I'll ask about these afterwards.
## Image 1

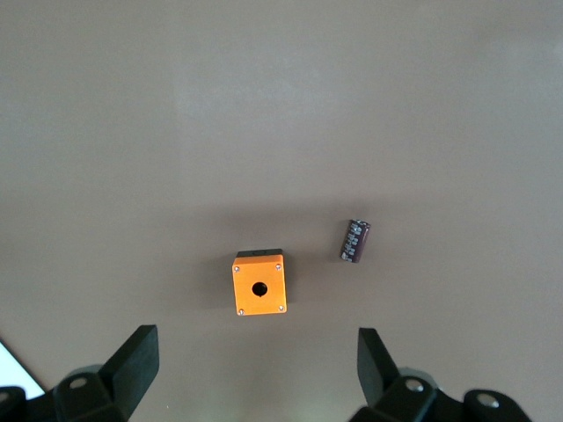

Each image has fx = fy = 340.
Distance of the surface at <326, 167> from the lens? 0.510m, roughly.
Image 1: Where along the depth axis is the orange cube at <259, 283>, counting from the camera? Roughly 0.490m from the viewpoint.
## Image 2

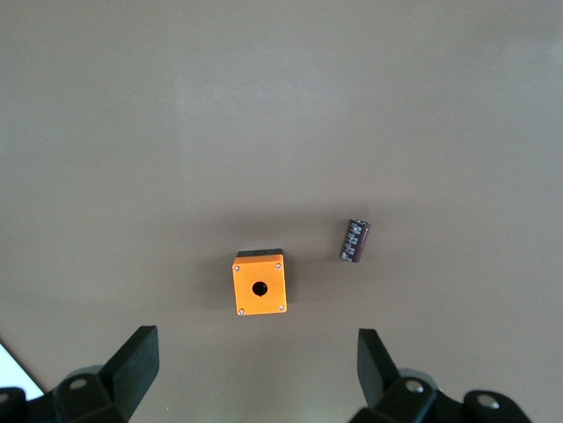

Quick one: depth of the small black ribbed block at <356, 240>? I'd estimate 0.510m.
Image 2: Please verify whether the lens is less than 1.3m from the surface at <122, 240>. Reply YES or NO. YES.
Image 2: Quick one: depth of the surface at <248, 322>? 0.561m from the camera.
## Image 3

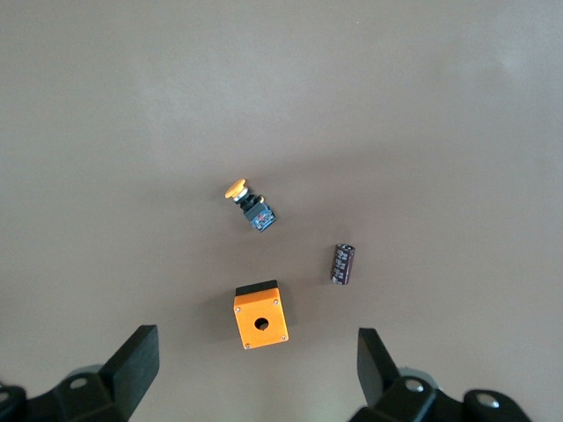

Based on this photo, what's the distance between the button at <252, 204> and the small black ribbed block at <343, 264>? It comes to 0.177m.
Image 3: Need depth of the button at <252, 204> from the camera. Roughly 0.517m from the viewpoint.
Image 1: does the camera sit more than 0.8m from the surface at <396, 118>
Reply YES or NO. NO.
